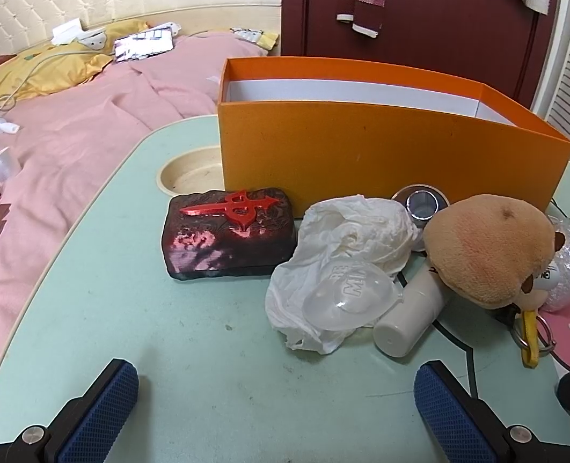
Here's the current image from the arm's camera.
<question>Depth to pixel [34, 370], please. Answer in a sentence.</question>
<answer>From the lens, pixel [34, 370] is about 10.3 centimeters away.</answer>
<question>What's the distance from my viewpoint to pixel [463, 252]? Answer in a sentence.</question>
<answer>Pixel [463, 252] has a depth from the camera of 10.4 centimeters.</answer>
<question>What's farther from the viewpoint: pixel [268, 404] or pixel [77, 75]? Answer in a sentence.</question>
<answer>Of pixel [268, 404] and pixel [77, 75], the one sitting further away is pixel [77, 75].</answer>
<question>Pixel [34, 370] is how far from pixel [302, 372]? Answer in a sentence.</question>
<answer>The 3D distance between pixel [302, 372] and pixel [34, 370] comes to 11.7 centimeters.</answer>
